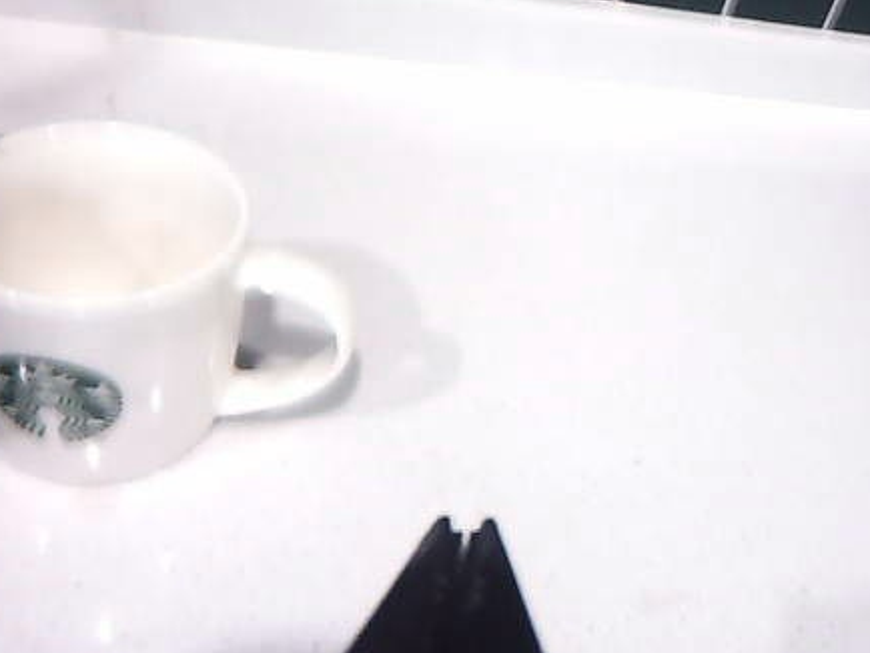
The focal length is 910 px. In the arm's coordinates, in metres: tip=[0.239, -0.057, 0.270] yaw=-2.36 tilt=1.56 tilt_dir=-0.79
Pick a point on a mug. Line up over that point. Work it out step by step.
Mug: at (97, 265)
Going straight down, the gripper lands: below the picture
Offset right in the picture ~ -0.119 m
Offset up in the picture ~ 0.176 m
Picture right, in the arm's axes = (cos(yaw), sin(yaw)) = (cos(-2.36), sin(-2.36)) = (-0.710, -0.704)
Picture up, in the arm's axes = (-sin(yaw), cos(yaw)) = (0.704, -0.710)
Move = offset right * picture right + offset up * picture up = -0.119 * (-0.710, -0.704) + 0.176 * (0.704, -0.710) = (0.208, -0.041) m
New position = tip + move = (0.239, -0.057) + (0.208, -0.041) = (0.447, -0.098) m
Length of the move = sqrt(0.208**2 + (-0.041)**2) = 0.212 m
Already lined up (within 0.02 m)? 0.212 >= 0.02, so no
